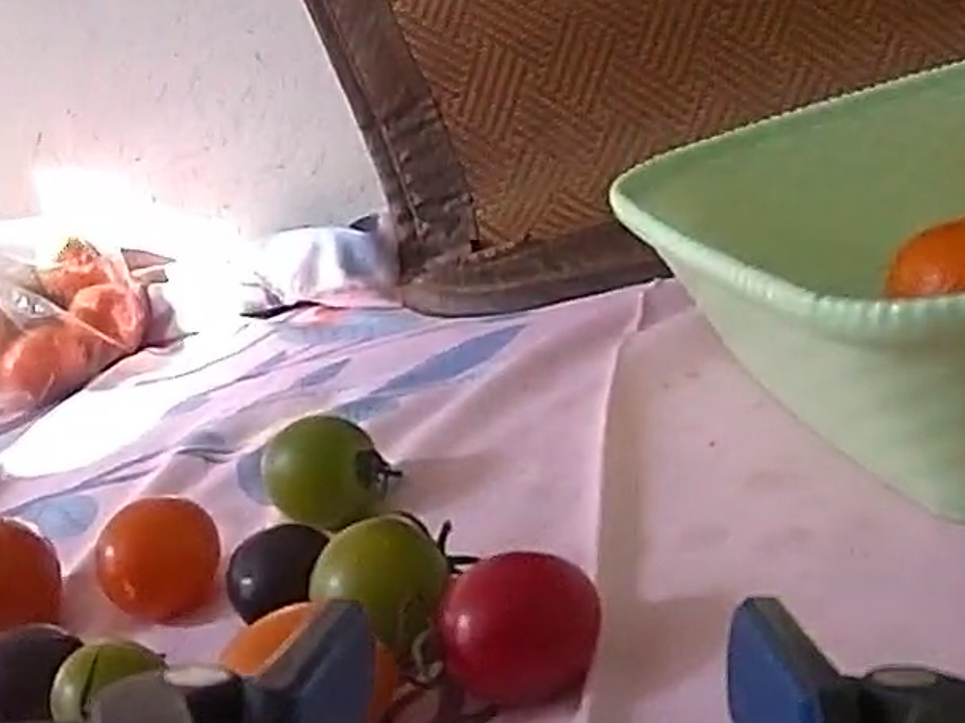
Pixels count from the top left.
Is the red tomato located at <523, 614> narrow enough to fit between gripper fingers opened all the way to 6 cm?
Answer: yes
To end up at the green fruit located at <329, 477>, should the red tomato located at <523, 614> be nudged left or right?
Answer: left
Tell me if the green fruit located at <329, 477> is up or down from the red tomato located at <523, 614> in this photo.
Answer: up
